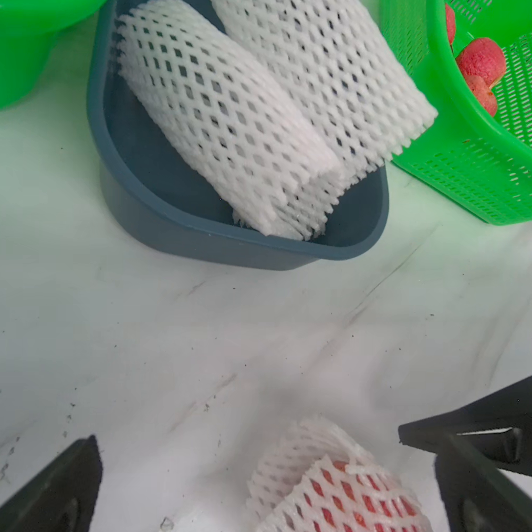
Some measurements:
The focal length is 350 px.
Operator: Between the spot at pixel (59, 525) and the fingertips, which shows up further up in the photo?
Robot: the fingertips
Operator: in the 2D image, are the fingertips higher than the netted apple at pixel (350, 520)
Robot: yes
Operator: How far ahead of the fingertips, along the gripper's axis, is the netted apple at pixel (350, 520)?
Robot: ~1.9 centimetres
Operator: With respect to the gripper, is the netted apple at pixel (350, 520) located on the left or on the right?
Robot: right
